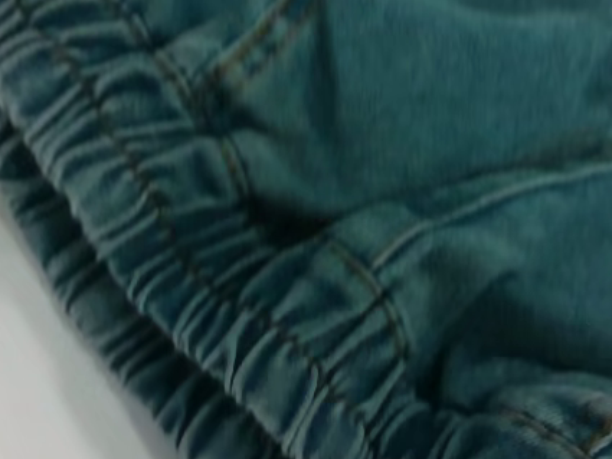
<question>How far into the scene is pixel 573,10, counting from the camera? Answer in mm.</question>
<answer>266</answer>
<question>From where this photo was taken, how far away is pixel 465,16? Answer in mm.</question>
<answer>249</answer>
<question>Pixel 545,320 is how far from the camera? Answer in mm.</question>
<answer>246</answer>
<question>In terms of distance to the camera, which is greater: pixel 192,207 or pixel 568,58?</question>
<answer>pixel 568,58</answer>
<question>how far away is pixel 350,166 from the camera in this shot
Answer in mm.</question>
<answer>230</answer>
<question>How far into the scene is pixel 398,199, counting from the camera? Answer in mm.</question>
<answer>236</answer>
